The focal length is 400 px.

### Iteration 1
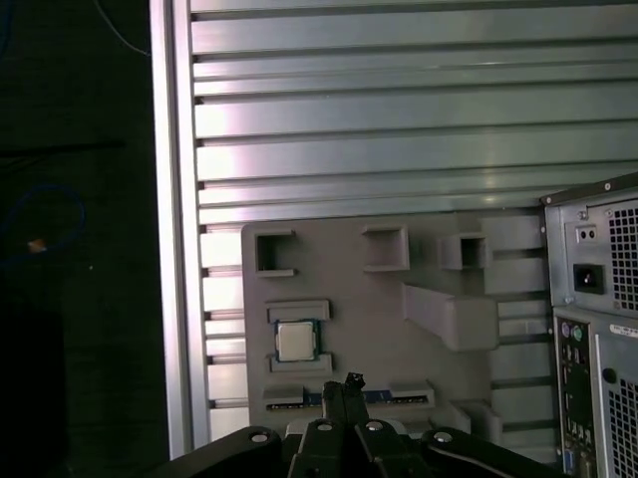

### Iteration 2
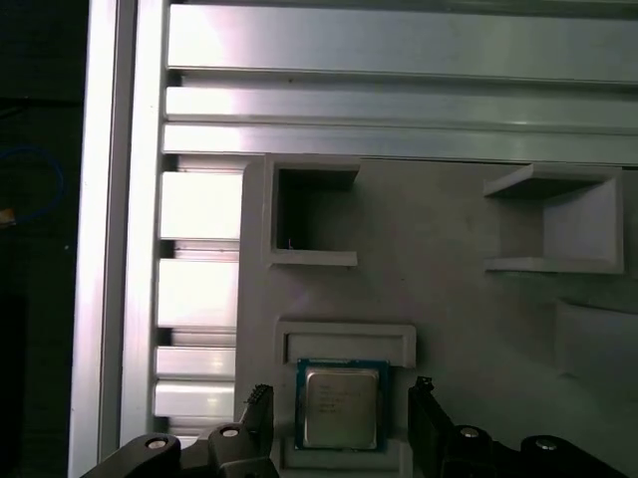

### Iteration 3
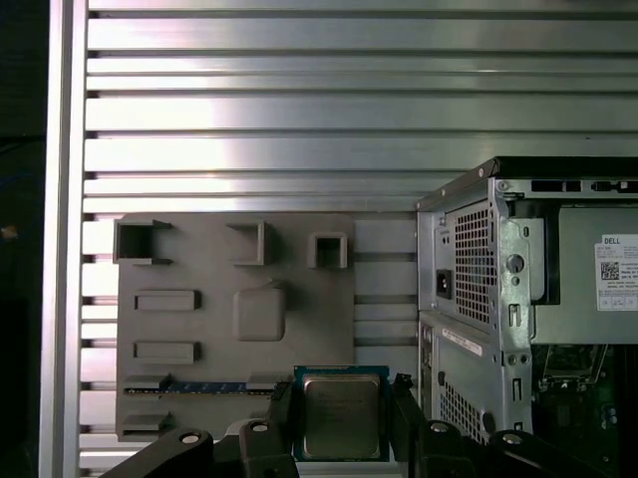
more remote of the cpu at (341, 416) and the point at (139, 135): The point at (139, 135)
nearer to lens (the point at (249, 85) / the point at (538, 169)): The point at (538, 169)
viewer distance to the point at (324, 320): 367 mm
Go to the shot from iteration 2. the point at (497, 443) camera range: 113 mm
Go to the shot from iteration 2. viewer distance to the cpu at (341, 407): 158 mm
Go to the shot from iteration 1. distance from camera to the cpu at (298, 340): 340 mm
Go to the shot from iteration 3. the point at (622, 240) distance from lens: 218 mm
